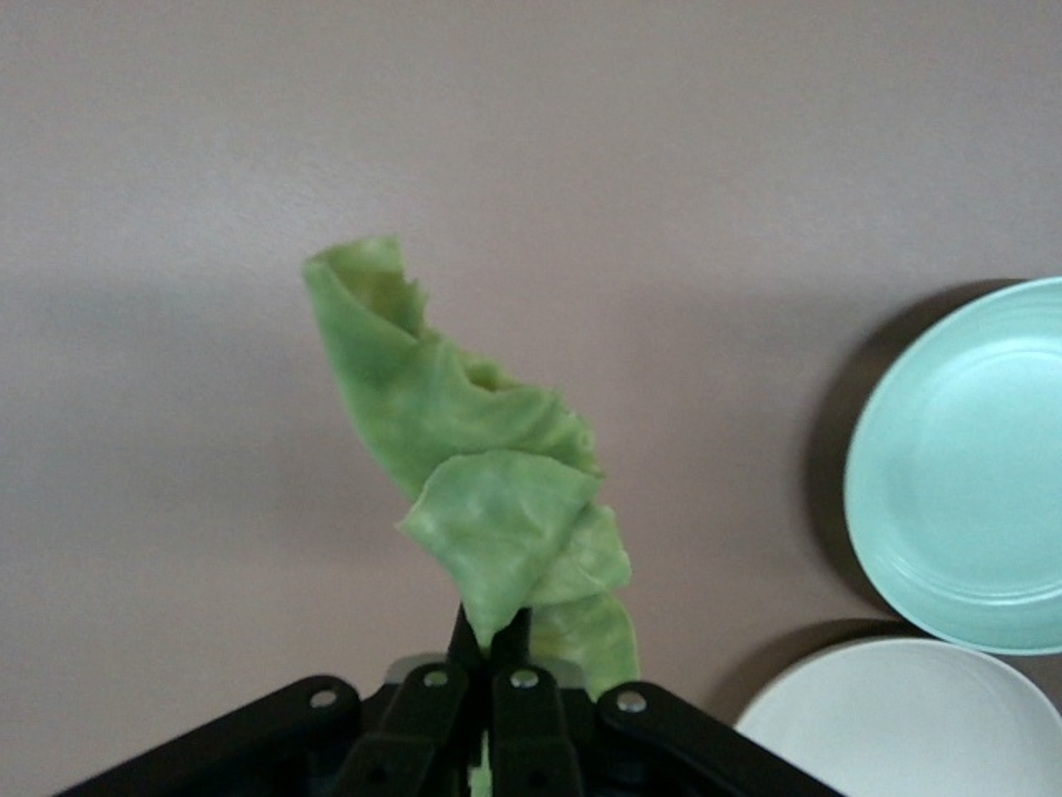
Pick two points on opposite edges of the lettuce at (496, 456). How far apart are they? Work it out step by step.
True size: about 4.0 cm
Opposite edges: (409, 497), (582, 417)
Size in pixels = sqrt((582 - 409)^2 + (497 - 417)^2) = 191 px
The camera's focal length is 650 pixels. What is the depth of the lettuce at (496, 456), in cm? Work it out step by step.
Distance from the camera = focal length * true size / size in pixels = 650 * 4.0 / 191 = 13.6 cm
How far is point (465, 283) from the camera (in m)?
0.335
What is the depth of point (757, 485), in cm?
35.3
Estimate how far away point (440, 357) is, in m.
0.127
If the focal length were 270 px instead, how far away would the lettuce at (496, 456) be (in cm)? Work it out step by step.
Distance from the camera = focal length * true size / size in pixels = 270 * 4.0 / 191 = 5.7 cm
